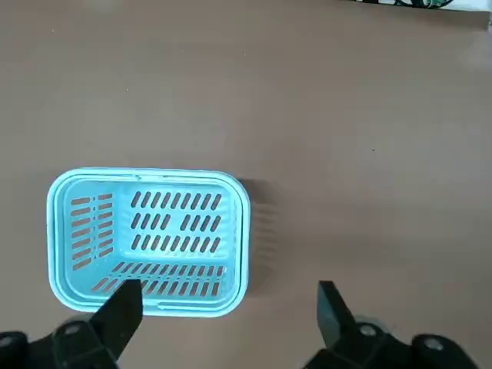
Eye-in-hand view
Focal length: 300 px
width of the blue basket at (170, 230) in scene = 32 centimetres.
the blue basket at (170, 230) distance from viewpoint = 65 centimetres.
